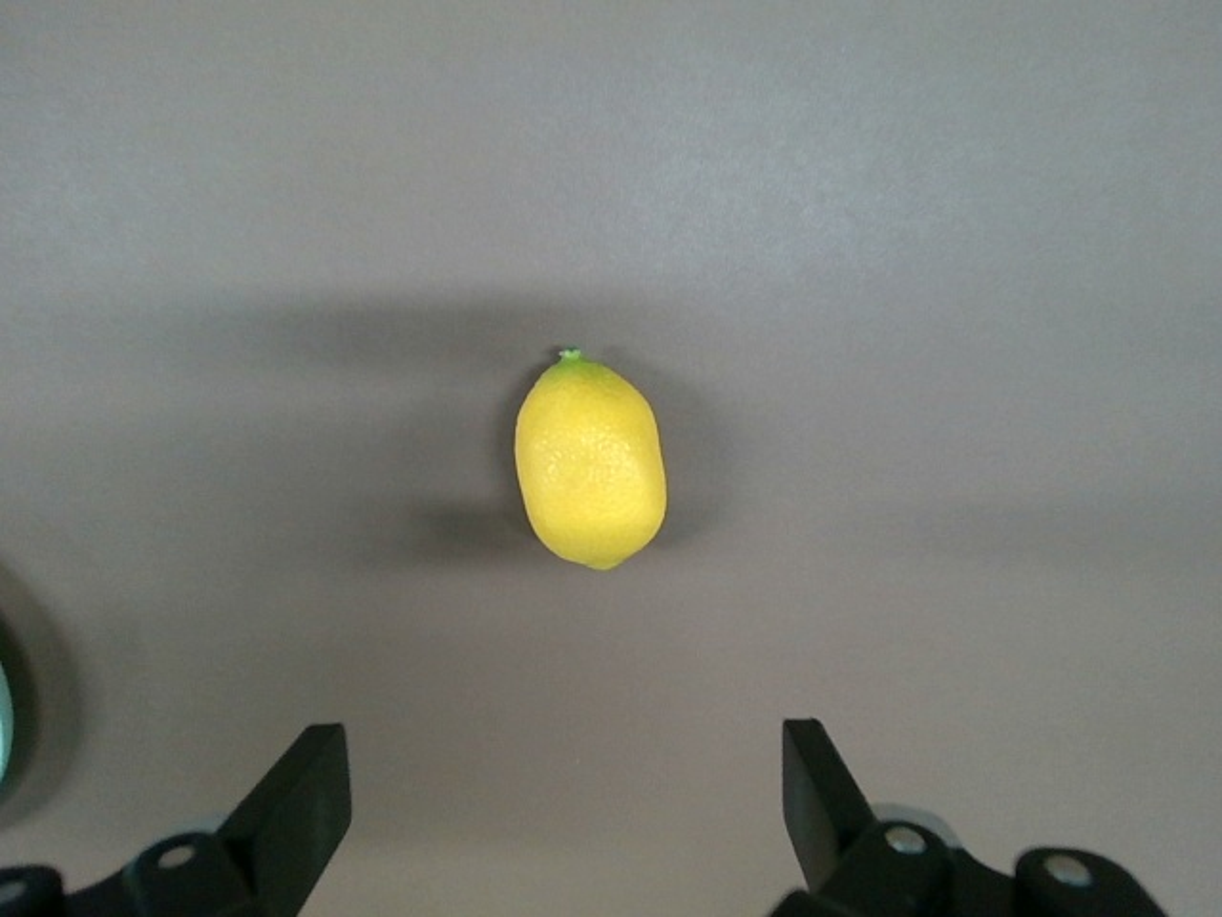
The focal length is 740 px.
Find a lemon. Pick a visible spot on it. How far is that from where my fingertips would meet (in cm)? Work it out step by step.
Where the fingertips would meet: pixel (566, 730), depth ≈ 16.4 cm
Lemon: pixel (590, 463), depth ≈ 28.2 cm
Forward = object depth − fingertip depth = 28.2 − 16.4 = 11.8 cm
Right of the fingertips ≈ 0.2 cm
Down from the fingertips ≈ -5.9 cm
Distance = √(forward² + right² + down²) = √(11.8² + 0.2² + (-5.9)²) = 13.2 cm
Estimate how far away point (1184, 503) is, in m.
0.343
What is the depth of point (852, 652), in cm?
36.7
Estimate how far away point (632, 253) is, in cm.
31.6
